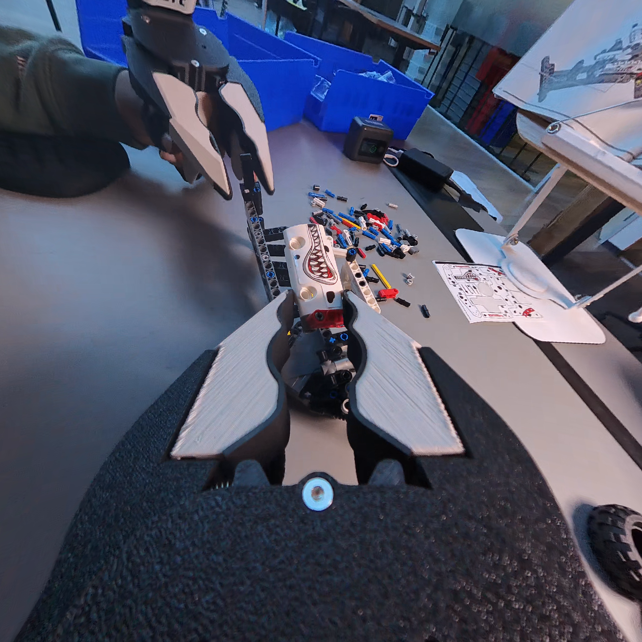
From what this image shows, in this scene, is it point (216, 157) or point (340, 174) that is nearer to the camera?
point (216, 157)

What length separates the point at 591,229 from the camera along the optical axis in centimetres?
153.6

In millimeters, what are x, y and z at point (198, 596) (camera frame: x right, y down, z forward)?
(-18, 41, 40)

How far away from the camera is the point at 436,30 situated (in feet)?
14.173

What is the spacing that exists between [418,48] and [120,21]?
11.383ft

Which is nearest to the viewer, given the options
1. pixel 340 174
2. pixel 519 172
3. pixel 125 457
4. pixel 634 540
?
pixel 125 457

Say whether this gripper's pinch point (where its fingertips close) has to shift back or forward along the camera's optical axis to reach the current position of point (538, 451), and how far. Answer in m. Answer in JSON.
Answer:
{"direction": "forward", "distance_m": 0.087}

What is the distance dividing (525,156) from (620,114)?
16.167ft

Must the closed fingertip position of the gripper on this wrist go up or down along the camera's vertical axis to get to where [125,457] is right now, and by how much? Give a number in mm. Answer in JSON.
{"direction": "down", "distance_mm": 46}

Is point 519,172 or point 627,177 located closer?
point 627,177

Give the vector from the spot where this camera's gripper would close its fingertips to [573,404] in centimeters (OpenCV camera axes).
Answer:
(27.0, 10.3, 13.5)

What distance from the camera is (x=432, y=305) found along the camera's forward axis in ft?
1.054

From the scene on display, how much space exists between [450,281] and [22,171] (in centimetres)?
46.7

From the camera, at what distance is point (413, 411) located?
7.3cm

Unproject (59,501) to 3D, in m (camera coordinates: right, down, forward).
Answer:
(-0.135, 0.093, 0.139)

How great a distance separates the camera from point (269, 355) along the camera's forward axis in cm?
9.1

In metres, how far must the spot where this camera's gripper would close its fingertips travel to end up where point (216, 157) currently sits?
0.144

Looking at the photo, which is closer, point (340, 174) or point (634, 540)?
point (634, 540)

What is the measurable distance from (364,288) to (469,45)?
598.5cm

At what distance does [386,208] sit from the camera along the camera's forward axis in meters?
0.436

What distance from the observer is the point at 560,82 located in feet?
1.037

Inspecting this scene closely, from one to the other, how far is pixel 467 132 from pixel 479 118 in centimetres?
20.8

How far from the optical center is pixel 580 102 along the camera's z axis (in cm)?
29.7

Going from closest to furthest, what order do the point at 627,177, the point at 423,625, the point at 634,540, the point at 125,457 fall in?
the point at 423,625 < the point at 125,457 < the point at 634,540 < the point at 627,177

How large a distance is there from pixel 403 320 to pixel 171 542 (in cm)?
27.5

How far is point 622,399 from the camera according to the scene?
0.315 m

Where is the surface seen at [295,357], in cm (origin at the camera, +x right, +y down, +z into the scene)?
(-1.7, 2.5, 18.0)
